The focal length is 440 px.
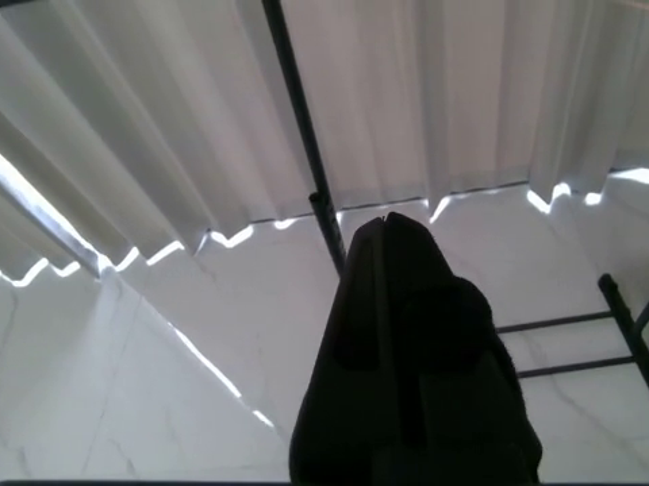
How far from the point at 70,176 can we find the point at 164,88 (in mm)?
464

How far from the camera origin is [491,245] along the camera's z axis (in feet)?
4.858

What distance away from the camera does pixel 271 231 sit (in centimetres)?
173.8

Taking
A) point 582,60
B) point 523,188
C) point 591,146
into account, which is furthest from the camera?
point 523,188

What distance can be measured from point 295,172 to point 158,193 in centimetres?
50.6

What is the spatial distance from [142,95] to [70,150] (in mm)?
330

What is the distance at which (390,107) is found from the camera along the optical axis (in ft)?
4.443

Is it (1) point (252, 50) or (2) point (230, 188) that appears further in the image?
(2) point (230, 188)

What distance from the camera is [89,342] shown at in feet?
5.245

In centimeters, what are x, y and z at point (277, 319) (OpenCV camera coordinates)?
(-15.4, 25.7, 148.6)

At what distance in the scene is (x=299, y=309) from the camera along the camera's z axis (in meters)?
1.491

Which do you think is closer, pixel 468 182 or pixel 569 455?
pixel 569 455

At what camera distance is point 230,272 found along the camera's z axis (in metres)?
1.661

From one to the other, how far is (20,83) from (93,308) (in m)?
0.824

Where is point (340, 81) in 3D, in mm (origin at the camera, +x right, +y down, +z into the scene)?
(48, -474, 1287)

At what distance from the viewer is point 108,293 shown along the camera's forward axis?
5.644 feet

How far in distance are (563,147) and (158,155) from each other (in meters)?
1.340

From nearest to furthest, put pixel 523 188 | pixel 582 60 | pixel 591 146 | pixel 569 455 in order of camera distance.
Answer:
pixel 569 455 → pixel 582 60 → pixel 591 146 → pixel 523 188

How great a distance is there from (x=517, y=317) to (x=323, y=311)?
0.601m

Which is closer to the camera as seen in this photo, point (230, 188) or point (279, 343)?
point (279, 343)

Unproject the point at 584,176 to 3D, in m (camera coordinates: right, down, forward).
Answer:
(0.908, -0.234, 1.470)

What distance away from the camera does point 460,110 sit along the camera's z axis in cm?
135.6

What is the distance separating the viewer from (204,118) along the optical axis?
1404 mm
